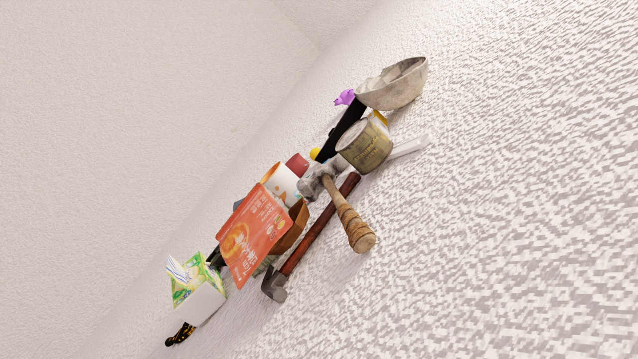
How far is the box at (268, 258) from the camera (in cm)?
108.9
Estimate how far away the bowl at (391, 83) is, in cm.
104.4
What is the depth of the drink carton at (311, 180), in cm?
109.7
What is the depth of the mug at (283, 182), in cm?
118.0
